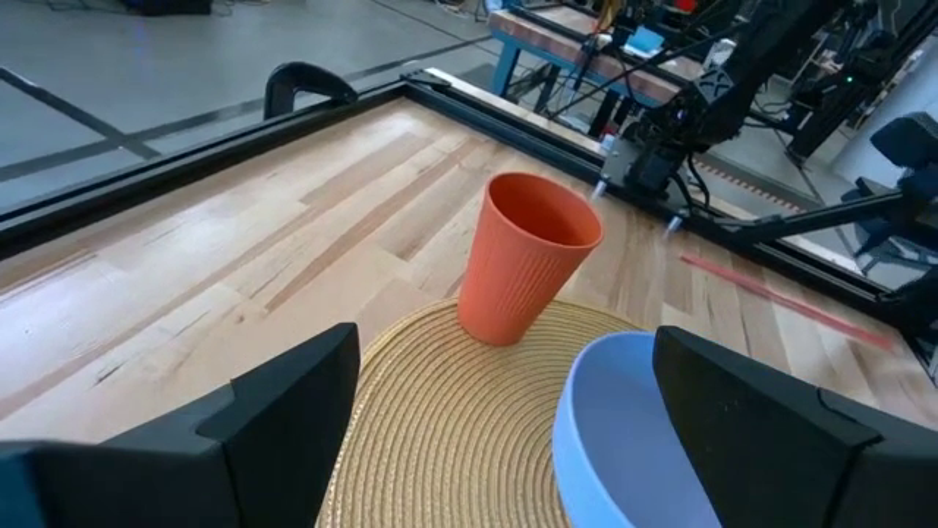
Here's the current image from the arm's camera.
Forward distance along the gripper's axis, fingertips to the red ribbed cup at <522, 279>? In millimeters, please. 192 mm
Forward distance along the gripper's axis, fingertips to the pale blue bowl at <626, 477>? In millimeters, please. 142 mm
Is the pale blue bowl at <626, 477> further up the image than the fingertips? no
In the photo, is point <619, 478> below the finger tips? yes
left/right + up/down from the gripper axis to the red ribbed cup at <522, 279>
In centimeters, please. right: 2.2 cm and down: 5.7 cm
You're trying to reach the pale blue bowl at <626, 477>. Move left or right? right
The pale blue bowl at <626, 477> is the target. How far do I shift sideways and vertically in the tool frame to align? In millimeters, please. right: 88 mm and down: 173 mm
